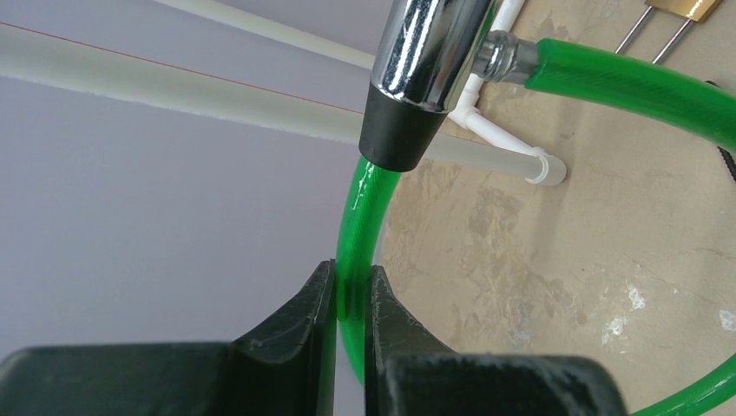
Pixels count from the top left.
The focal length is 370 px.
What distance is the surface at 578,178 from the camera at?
Approx. 42.3 cm
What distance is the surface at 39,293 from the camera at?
Approx. 52.9 cm
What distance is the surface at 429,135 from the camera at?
Approx. 9.3 cm
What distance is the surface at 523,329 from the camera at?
Approx. 47.1 cm
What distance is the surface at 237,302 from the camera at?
Approx. 67.8 cm
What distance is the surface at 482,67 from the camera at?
Approx. 8.7 cm
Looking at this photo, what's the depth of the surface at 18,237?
Approx. 50.2 cm
